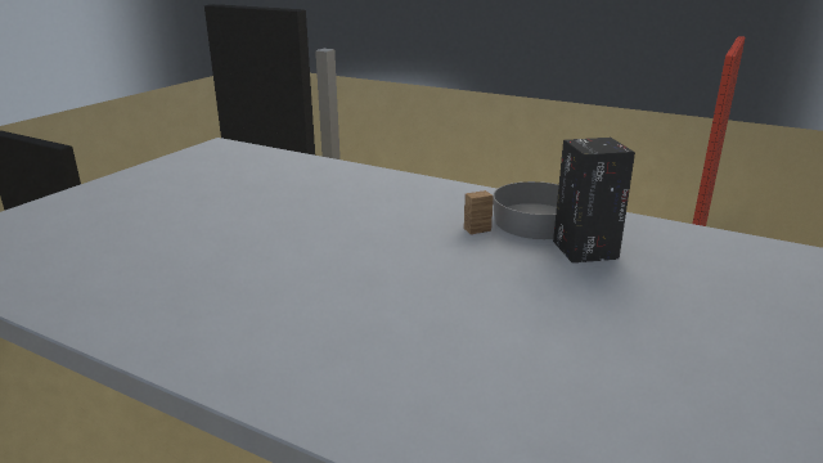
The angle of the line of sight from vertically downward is 65°.
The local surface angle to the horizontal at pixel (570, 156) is 90°.
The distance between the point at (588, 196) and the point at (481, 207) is 15.1 centimeters.
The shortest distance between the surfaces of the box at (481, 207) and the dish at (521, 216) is 1.1 centimeters.
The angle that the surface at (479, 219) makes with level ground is 90°.
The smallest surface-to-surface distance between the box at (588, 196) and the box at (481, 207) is 8.4 centimeters.
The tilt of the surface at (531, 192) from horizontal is 85°.
